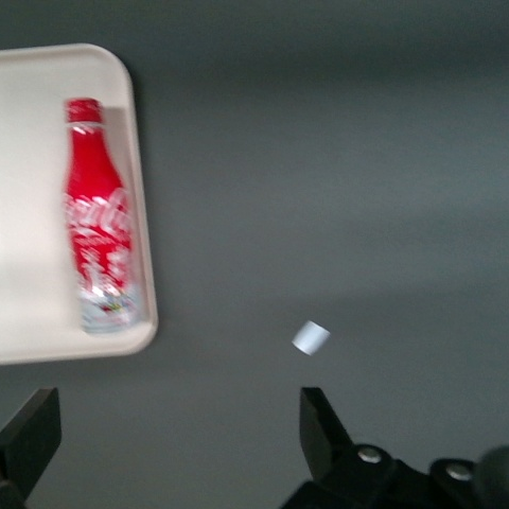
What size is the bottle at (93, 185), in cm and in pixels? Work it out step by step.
Physical size ≈ 19.1 cm
Edges: (79, 99), (117, 330)
Size in the image = √((117 − 79)² + (330 − 99)²) = 234 px
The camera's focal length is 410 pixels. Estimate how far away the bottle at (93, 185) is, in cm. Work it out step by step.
Distance from the camera = focal length × physical size / size in the image = 410 × 19.1 / 234 = 33.5 cm
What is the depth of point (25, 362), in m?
0.387
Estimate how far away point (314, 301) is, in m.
0.384
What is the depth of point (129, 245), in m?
0.344
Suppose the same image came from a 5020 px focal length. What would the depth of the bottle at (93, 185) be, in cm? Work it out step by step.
Distance from the camera = focal length × physical size / size in the image = 5020 × 19.1 / 234 = 409.8 cm
